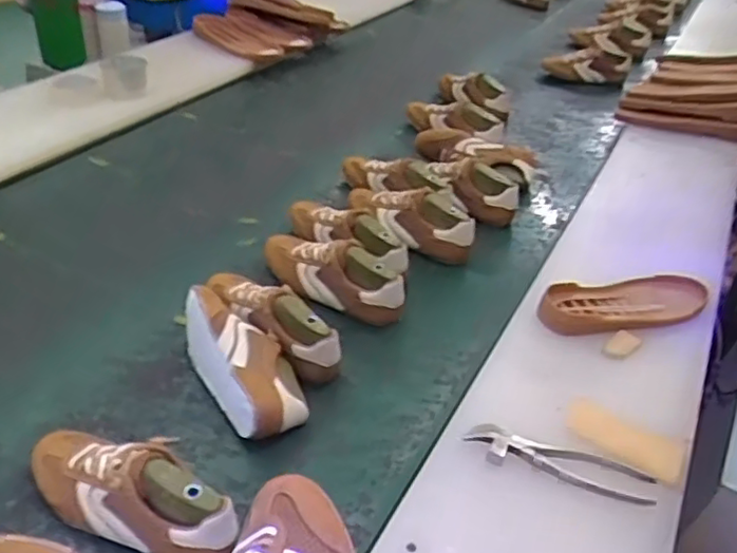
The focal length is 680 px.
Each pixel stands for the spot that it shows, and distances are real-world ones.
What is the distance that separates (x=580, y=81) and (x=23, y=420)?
1554mm

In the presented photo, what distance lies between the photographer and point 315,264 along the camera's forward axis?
98.8 centimetres

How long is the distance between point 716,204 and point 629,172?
165 millimetres

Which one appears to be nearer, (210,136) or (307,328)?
(307,328)

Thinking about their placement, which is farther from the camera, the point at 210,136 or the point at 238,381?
the point at 210,136

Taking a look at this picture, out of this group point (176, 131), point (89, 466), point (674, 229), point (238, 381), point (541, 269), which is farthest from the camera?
point (176, 131)

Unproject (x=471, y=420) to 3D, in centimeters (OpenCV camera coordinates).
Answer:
(11.3, 15.8, 74.9)

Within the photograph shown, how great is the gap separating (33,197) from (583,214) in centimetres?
96.7

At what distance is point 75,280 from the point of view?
1001mm

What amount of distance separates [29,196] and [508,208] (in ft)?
2.716

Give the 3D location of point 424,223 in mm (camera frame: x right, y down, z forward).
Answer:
(91, -85, 1098)

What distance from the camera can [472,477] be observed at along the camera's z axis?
698mm

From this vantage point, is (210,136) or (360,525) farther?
(210,136)

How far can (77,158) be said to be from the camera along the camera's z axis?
49.41 inches

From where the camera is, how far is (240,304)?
0.905 m

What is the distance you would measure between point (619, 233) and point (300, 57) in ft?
3.320

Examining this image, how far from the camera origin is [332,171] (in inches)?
52.26

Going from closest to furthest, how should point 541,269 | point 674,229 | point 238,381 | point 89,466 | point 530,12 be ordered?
1. point 89,466
2. point 238,381
3. point 541,269
4. point 674,229
5. point 530,12

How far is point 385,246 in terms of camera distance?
1.011 metres

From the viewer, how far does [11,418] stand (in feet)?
2.585

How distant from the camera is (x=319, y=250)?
1.004m

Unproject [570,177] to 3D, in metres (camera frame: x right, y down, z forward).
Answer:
(0.405, -0.198, 1.372)

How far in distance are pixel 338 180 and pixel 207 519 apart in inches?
31.74
